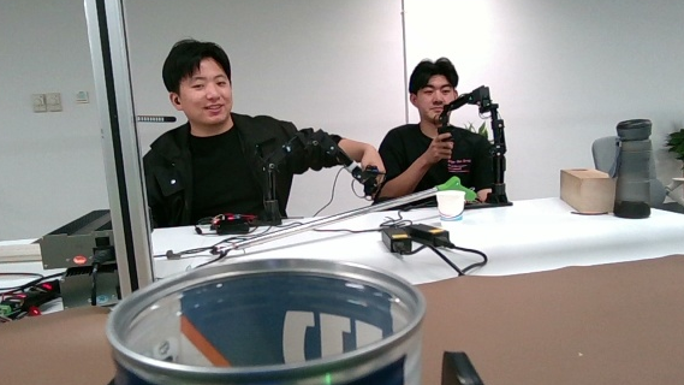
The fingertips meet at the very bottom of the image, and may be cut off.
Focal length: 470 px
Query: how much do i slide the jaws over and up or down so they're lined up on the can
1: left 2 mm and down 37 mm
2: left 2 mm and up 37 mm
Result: 2
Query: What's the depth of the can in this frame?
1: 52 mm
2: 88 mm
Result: 2
